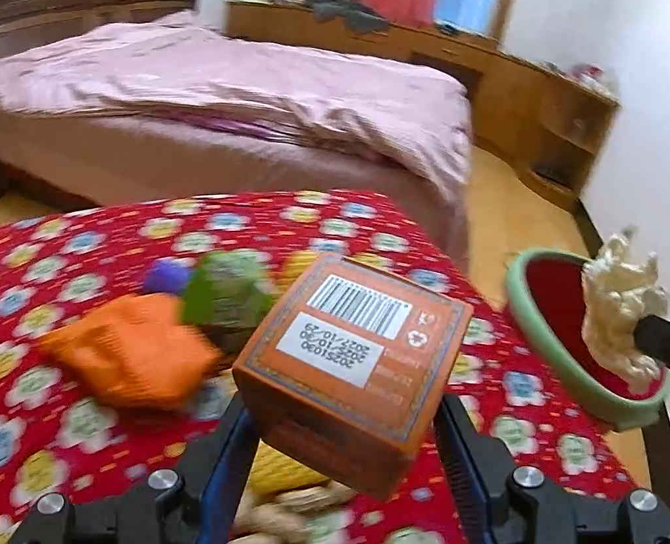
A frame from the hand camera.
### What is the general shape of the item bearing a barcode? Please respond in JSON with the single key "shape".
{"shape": "box"}

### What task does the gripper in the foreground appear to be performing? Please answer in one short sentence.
It is holding up a small box above a table.

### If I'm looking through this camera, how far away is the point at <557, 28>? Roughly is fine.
99 in

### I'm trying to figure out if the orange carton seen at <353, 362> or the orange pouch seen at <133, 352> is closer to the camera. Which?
The orange carton

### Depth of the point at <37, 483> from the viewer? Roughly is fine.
7 in

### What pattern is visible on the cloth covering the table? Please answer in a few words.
A floral pattern.

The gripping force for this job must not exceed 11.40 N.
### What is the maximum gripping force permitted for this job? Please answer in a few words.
11.40 N

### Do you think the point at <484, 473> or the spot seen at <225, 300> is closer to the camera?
The point at <484, 473>

